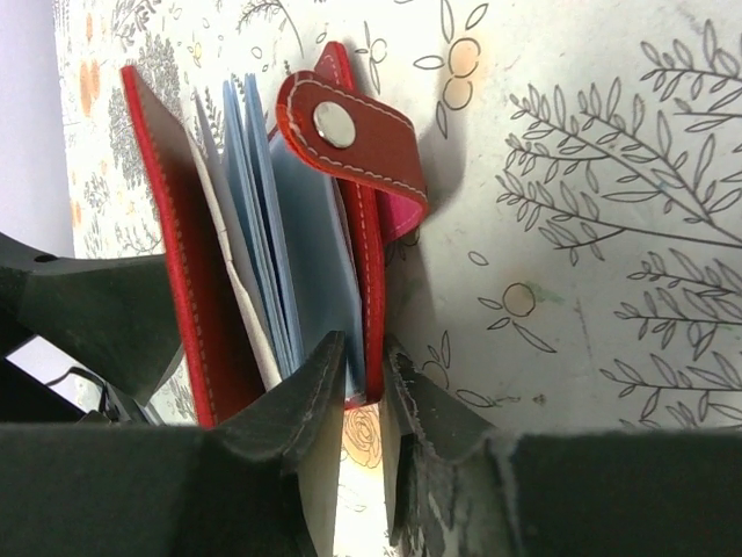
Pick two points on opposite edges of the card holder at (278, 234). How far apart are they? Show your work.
Physical span ≈ 6.2 cm
Edge pixels: (166, 250), (426, 202)
Apparent span = √((426 − 166)² + (250 − 202)²) = 264 px
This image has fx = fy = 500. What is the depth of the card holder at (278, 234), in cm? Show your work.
Distance from the camera = focal length × physical span ÷ apparent span = 500 × 6.2 ÷ 264 = 11.7 cm
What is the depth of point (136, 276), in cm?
16.6
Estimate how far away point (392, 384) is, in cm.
10.3
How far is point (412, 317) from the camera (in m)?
0.144
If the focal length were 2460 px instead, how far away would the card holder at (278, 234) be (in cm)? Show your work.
Distance from the camera = focal length × physical span ÷ apparent span = 2460 × 6.2 ÷ 264 = 57.8 cm
